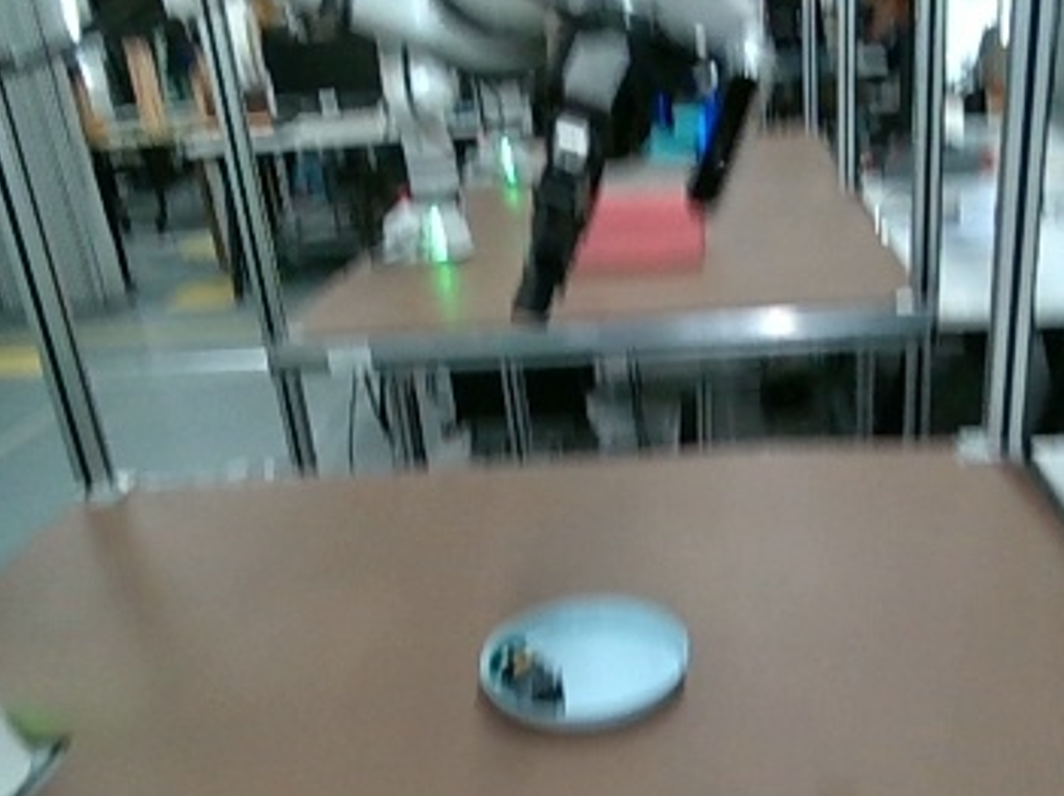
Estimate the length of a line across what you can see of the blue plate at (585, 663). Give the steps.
Real size ≈ 17.5 cm
Edge pixels: (481, 663), (685, 663)
Size in pixels = 685 − 481 = 204 px
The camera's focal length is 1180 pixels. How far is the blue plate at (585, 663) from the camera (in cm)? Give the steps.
Depth = focal length × real size ÷ size in pixels = 1180 × 17.5 ÷ 204 = 101.2 cm
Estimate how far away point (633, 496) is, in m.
1.366
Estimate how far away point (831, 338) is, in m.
1.988
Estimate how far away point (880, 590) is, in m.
1.131
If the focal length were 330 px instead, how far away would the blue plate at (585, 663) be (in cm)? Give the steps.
Depth = focal length × real size ÷ size in pixels = 330 × 17.5 ÷ 204 = 28.3 cm
